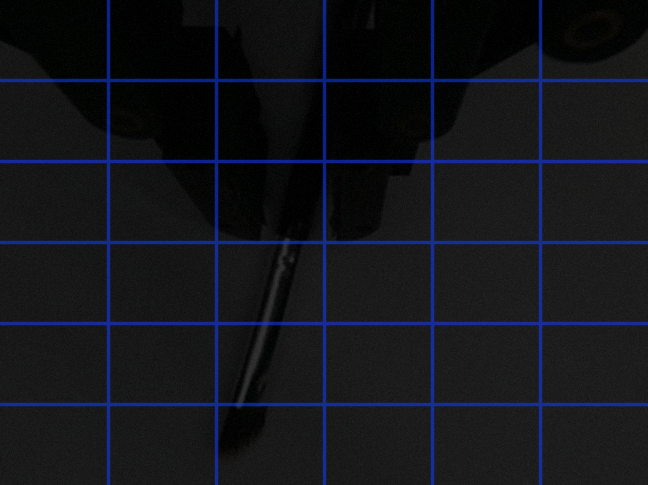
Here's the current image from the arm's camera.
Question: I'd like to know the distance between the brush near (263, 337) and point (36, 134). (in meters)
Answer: Roughly 0.069 m.

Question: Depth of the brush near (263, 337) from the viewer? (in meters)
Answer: Around 0.117 m.

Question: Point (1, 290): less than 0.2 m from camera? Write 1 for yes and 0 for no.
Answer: 1

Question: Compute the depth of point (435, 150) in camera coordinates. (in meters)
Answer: I'd estimate 0.113 m.

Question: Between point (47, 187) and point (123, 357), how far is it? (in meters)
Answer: I'd say 0.043 m.

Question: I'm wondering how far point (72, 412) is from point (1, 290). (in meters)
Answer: 0.033 m

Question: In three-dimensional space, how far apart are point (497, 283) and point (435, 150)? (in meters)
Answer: Around 0.036 m.

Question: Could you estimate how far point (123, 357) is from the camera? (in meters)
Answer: Looks like 0.117 m.

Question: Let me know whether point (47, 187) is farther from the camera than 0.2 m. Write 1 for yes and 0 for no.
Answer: 0

